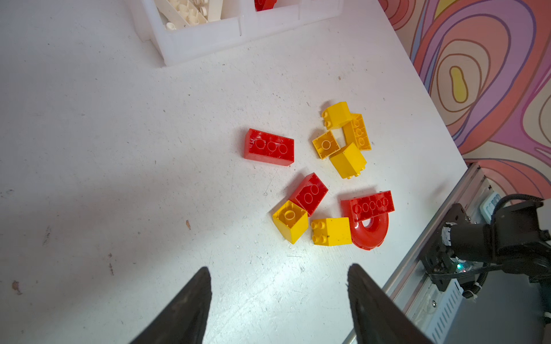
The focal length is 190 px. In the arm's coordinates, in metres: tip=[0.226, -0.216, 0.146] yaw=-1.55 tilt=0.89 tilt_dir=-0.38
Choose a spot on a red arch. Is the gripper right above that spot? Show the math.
Red arch: at (369, 220)
Going straight down, the gripper lands at: (221, 258)
Offset right in the picture ~ 0.234 m
Offset up in the picture ~ 0.044 m
Picture right, in the arm's axes = (cos(yaw), sin(yaw)) = (cos(-1.55), sin(-1.55)) = (0.021, -1.000)
Picture up, in the arm's axes = (-sin(yaw), cos(yaw)) = (1.000, 0.021)
Move = offset right * picture right + offset up * picture up = 0.234 * (0.021, -1.000) + 0.044 * (1.000, 0.021) = (0.049, -0.233) m
Goal = tip + move = (0.226, -0.216) + (0.049, -0.233) = (0.275, -0.449) m
Length of the move = sqrt(0.049**2 + (-0.233)**2) = 0.238 m
Lined up (within 0.02 m)? 0.238 >= 0.02, so no
